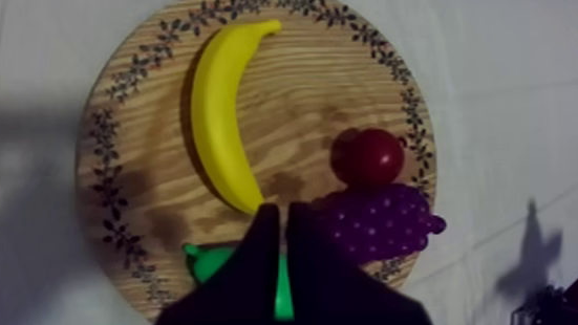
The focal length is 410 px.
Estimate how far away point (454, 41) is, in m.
0.446
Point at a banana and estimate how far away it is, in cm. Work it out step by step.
Location: (232, 47)
Edge pixels: (222, 196), (239, 24)
Size in pixels = √((239 − 222)² + (196 − 24)²) = 173 px
Physical size ≈ 13.6 cm
Depth = focal length × physical size / size in pixels = 410 × 13.6 / 173 = 32.2 cm
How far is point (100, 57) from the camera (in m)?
0.303
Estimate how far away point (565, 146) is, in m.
0.513
